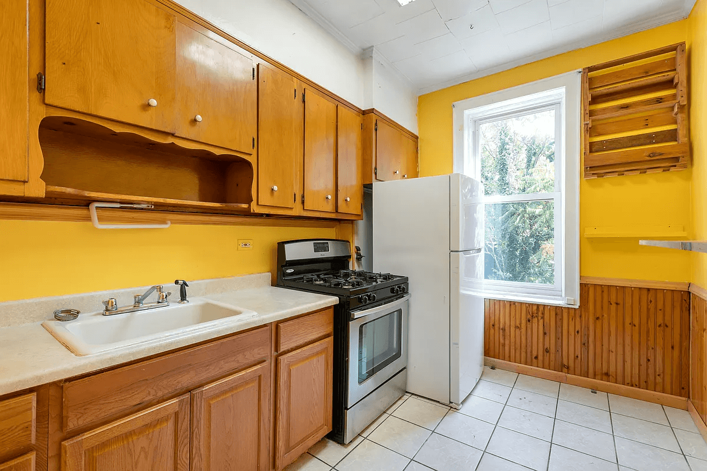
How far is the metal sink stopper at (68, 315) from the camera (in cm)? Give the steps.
Edge pixels: (53, 314), (79, 314)
Real span ~ 10.8 cm
Span in pixels = 79 - 53 = 26 px
Focal length ~ 320 px
Depth = focal length * real span / span in pixels = 320 * 10.8 / 26 = 132.9 cm
